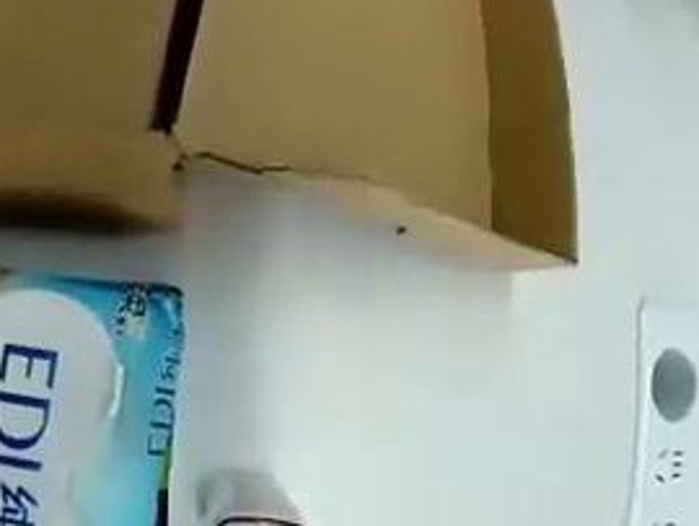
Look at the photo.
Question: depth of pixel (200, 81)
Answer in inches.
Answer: Its depth is about 5.3in.

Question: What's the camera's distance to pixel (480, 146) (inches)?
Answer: Roughly 9.9in.

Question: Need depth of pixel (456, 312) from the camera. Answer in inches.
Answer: It's roughly 9.4in from the lens.

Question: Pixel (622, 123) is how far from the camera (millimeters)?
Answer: Roughly 294mm from the viewpoint.

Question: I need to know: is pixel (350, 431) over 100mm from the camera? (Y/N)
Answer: Y

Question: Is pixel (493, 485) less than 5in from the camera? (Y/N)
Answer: N

